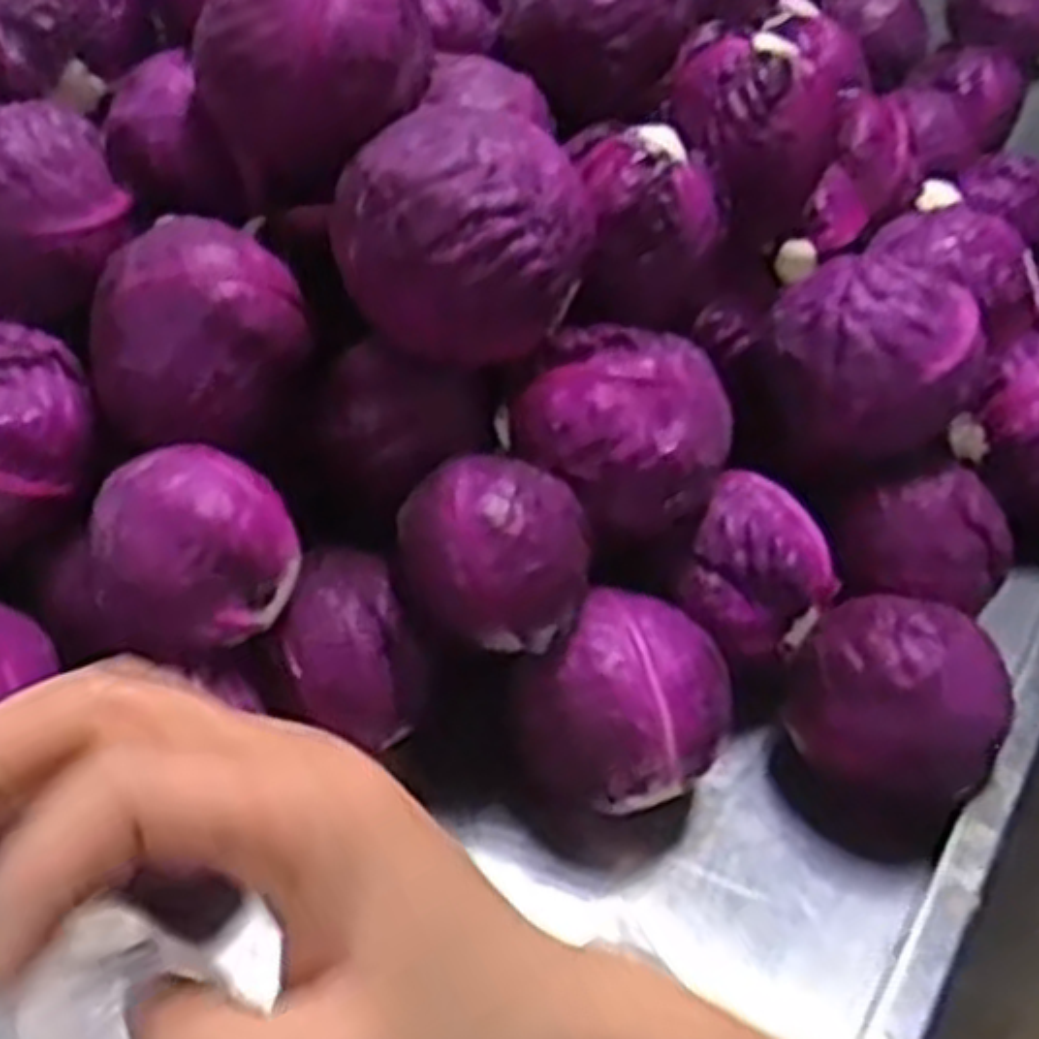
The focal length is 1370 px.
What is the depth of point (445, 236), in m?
0.61
